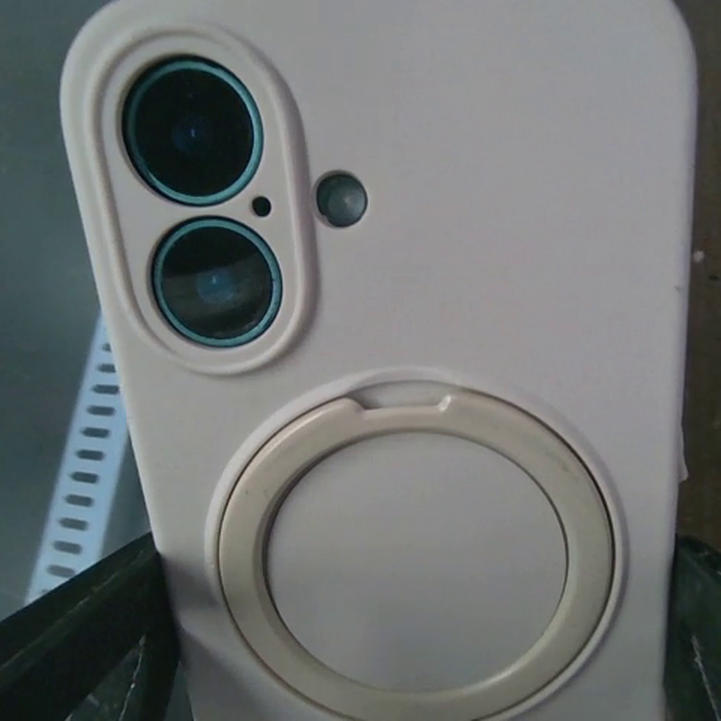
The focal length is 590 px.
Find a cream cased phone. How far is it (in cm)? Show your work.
Position in the image: (386, 226)
Edge pixels: (117, 360), (682, 360)
Span in pixels = 682 - 117 = 565 px
Physical span ≈ 7.3 cm
Depth = focal length × physical span / span in pixels = 590 × 7.3 / 565 = 7.6 cm
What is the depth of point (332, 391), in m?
0.07
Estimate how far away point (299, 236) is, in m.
0.07
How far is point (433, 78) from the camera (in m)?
0.07
